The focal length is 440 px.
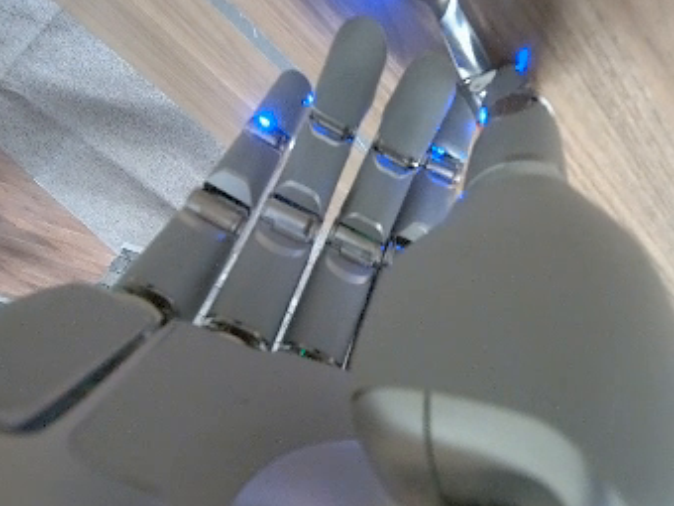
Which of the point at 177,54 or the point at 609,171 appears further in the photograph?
the point at 177,54

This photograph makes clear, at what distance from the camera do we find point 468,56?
110 mm

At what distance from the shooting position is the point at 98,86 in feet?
1.493

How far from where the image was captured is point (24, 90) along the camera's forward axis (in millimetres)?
436

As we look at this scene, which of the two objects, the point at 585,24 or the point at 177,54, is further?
the point at 177,54

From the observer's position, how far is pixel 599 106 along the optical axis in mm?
102

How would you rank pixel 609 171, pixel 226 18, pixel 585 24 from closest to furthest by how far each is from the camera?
pixel 585 24 → pixel 609 171 → pixel 226 18

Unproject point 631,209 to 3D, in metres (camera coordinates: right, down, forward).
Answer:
(0.089, -0.012, 0.123)

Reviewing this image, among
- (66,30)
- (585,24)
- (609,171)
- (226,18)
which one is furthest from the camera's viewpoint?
(66,30)

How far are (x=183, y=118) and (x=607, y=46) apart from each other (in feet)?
1.113

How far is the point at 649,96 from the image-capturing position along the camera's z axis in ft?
0.299

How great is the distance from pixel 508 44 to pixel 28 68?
0.474 metres

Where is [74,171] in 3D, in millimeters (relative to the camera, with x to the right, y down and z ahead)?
(-251, -73, 455)

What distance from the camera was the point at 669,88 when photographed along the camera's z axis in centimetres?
8.7

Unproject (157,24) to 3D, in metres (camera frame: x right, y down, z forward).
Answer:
(-0.091, -0.109, 0.236)

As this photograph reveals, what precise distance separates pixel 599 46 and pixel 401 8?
51 mm

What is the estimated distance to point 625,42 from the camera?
85mm

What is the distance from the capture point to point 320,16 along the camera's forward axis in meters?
0.144

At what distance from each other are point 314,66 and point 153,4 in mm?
101

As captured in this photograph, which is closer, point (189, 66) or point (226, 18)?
point (226, 18)

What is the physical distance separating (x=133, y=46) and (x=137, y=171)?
20.2cm

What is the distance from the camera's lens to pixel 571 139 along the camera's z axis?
0.117m

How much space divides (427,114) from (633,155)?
0.055 meters
